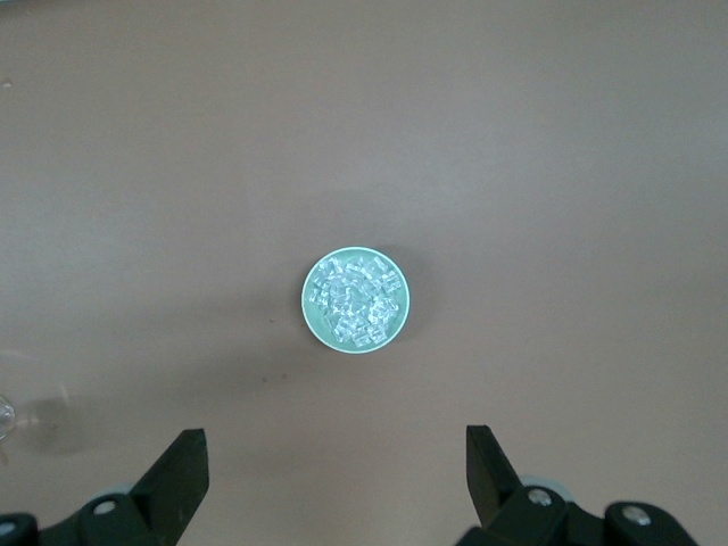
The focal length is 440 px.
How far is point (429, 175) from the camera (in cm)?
58.3
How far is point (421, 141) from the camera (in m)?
0.579
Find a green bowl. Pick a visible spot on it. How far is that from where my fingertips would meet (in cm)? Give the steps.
Where the fingertips would meet: at (337, 435), depth ≈ 16.4 cm
Green bowl: at (347, 255), depth ≈ 54.7 cm
Forward = object depth - fingertip depth = 54.7 - 16.4 = 38.3 cm
Right of the fingertips ≈ -1.3 cm
Down from the fingertips ≈ -8.4 cm
Total distance = sqrt(forward^2 + right^2 + down^2) = sqrt(38.3^2 + (-1.3)^2 + (-8.4)^2) = 39.2 cm
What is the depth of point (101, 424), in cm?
61.5
